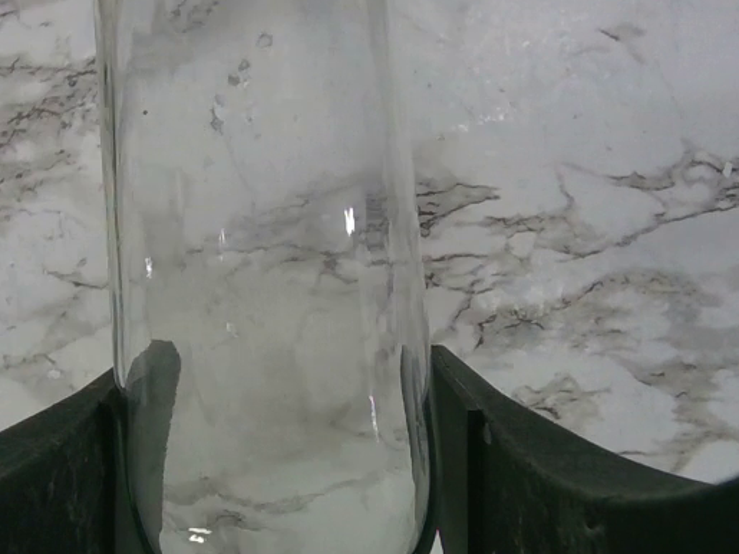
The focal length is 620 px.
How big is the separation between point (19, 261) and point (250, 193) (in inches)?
5.03

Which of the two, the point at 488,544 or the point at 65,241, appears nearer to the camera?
the point at 488,544

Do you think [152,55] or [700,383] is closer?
[152,55]

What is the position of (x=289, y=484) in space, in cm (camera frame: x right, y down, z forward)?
(-2.3, 5.9, 17.6)

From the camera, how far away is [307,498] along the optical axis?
0.175 metres

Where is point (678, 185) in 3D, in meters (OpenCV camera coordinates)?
(0.109, -0.032, 0.229)

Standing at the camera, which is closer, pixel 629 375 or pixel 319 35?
pixel 319 35

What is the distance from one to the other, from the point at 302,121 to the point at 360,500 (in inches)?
4.39

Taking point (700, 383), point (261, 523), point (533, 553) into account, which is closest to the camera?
point (533, 553)

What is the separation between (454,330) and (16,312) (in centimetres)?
18.5

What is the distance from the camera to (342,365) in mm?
175

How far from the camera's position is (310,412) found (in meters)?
0.175

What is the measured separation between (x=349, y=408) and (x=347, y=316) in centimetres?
2.6

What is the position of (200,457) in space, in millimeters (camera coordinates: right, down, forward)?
(-51, 54, 182)

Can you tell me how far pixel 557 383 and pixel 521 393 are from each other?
1.4 cm

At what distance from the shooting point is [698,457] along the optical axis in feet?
0.829

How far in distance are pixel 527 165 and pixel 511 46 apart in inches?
1.65

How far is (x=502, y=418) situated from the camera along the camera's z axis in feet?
0.324

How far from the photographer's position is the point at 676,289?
0.780 feet

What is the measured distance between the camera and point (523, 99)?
225mm

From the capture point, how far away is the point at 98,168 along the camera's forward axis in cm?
23.9

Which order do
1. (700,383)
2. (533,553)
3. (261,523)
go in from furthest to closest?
1. (700,383)
2. (261,523)
3. (533,553)

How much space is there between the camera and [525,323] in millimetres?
244
